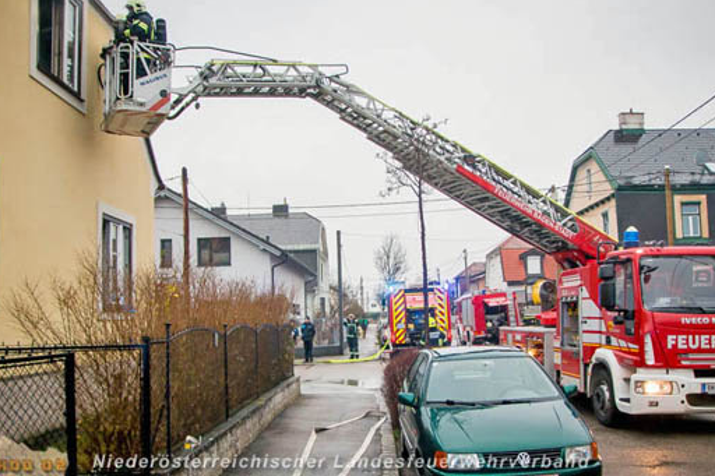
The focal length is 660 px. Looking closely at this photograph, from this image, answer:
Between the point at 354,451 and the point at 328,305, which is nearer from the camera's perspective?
the point at 354,451

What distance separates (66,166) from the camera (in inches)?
355

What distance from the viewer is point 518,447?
228 inches

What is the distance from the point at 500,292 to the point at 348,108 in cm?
1688

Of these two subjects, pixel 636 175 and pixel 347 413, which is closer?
pixel 347 413

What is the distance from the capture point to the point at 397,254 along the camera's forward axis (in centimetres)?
7678

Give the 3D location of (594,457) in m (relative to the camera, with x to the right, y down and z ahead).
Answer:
(2.12, 1.97, 5.85)

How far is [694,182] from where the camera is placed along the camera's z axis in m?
31.6

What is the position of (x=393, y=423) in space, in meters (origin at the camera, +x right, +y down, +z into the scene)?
(0.56, 2.90, 10.24)

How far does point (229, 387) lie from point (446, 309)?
1846cm

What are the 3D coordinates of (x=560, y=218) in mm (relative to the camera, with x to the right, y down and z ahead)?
(4832, -464, 15609)

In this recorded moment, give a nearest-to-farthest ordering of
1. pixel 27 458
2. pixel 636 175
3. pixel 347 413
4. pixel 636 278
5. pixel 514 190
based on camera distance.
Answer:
pixel 27 458, pixel 636 278, pixel 347 413, pixel 514 190, pixel 636 175

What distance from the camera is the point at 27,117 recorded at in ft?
26.3

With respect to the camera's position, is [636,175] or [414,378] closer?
[414,378]

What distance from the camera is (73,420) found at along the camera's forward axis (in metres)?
4.43

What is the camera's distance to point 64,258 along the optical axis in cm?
885

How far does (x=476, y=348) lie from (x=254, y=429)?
3536 mm

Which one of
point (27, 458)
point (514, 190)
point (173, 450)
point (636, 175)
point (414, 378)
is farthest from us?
point (636, 175)

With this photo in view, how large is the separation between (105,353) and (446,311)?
70.5 feet

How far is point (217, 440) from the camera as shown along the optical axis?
7.16m

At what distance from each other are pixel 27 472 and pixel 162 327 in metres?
2.42

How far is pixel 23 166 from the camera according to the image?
790cm

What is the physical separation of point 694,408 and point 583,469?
15.0 feet
